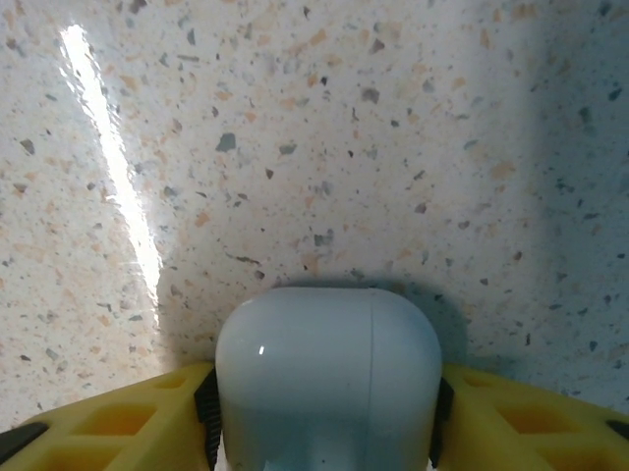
Prompt: If I'm looking through this camera, how far away is the spot at pixel 334,370, in inches? No need to be exact.
Response: around 3 in

Prompt: Estimate the camera's range to the spot at pixel 489,123. (in inches) No need to be exact.
Response: around 3 in

Prompt: Distance of the spot at pixel 12,371 relative to the spot at pixel 428,270, in inches? No need to be exact.
Response: around 4 in

Prompt: What's the depth to the spot at pixel 501,210, in inches? No need to be exact.
Response: around 3 in

Prompt: The spot at pixel 314,245 and the spot at pixel 33,182: distance, in inches? No need to be exact.
Response: around 2 in

Prompt: So how far away from us is the spot at pixel 428,270 in this picture, in inches? No need to be exact.
Response: around 3 in

